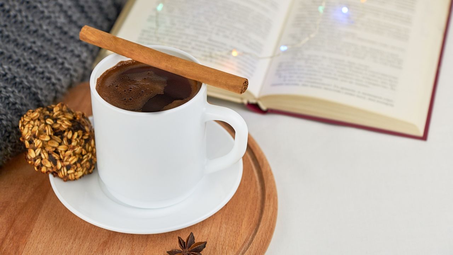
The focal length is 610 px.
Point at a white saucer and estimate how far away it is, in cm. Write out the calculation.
Position in the image: (154, 219)
Endpoints: (72, 211), (239, 179)
Apparent size = sqrt((239 - 72)**2 + (211 - 179)**2) = 170 px
Real size ~ 12.0 cm
Depth = focal length * real size / apparent size = 610 * 12.0 / 170 = 43.1 cm
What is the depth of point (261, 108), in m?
0.592
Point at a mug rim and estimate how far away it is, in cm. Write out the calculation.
Position in the image: (143, 113)
Endpoints: (90, 86), (205, 83)
Apparent size = sqrt((205 - 90)**2 + (86 - 83)**2) = 115 px
Real size ~ 7.5 cm
Depth = focal length * real size / apparent size = 610 * 7.5 / 115 = 39.8 cm
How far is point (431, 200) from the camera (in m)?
0.504
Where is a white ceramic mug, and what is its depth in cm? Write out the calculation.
Position in the image: (158, 145)
Endpoints: (96, 143), (246, 146)
Apparent size = sqrt((246 - 96)**2 + (146 - 143)**2) = 150 px
Real size ~ 10.0 cm
Depth = focal length * real size / apparent size = 610 * 10.0 / 150 = 40.7 cm
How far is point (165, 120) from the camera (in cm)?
38.7
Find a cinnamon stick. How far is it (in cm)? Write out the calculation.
Position in the image: (164, 61)
Endpoints: (80, 32), (246, 88)
Apparent size = sqrt((246 - 80)**2 + (88 - 32)**2) = 175 px
Real size ~ 11.6 cm
Depth = focal length * real size / apparent size = 610 * 11.6 / 175 = 40.4 cm
